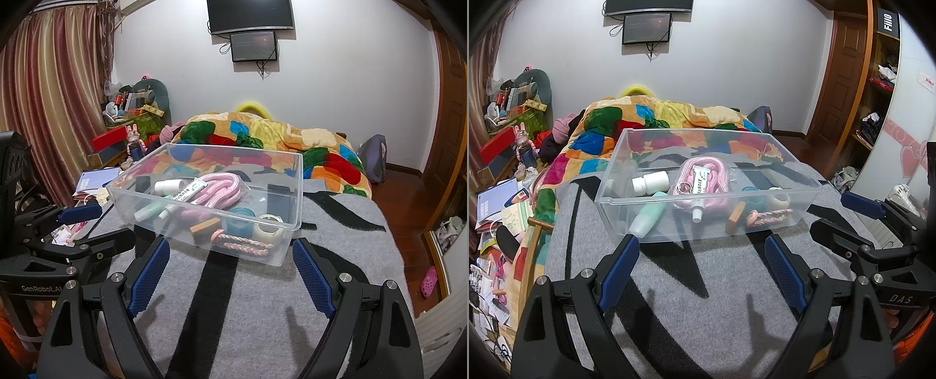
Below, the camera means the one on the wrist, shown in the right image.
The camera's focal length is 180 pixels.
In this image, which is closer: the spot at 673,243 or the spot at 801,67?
The spot at 673,243
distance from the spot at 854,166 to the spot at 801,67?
1289 mm
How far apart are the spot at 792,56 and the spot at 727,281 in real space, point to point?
2243 mm
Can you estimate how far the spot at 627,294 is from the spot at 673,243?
78 mm
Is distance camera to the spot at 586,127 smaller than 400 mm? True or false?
False
